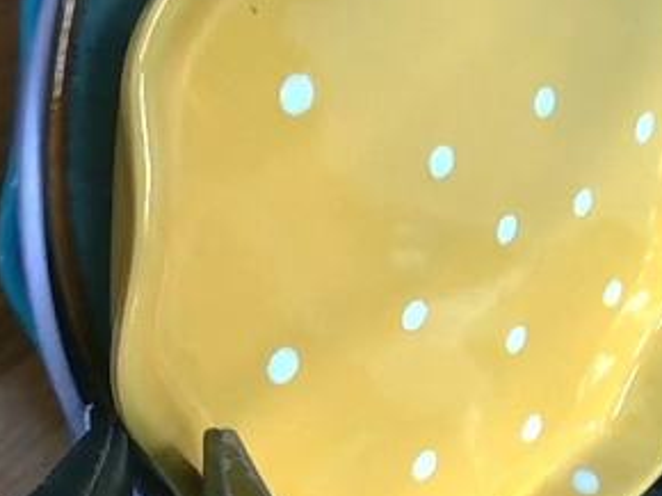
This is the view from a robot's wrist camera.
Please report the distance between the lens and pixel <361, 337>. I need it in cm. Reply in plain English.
Somewhere near 18.3 centimeters.
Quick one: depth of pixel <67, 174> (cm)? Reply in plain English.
13.1 centimeters, roughly.
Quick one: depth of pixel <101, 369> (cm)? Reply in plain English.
Somewhere near 14.1 centimeters.
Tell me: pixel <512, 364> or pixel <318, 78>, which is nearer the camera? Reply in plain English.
Pixel <318, 78> is the nearer one.
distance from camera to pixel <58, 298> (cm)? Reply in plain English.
13.6 centimeters, roughly.
